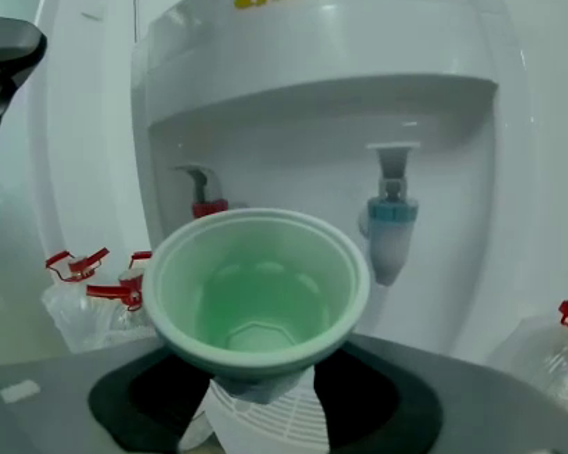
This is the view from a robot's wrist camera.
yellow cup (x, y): can't see any yellow cup
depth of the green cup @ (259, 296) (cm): 9.7
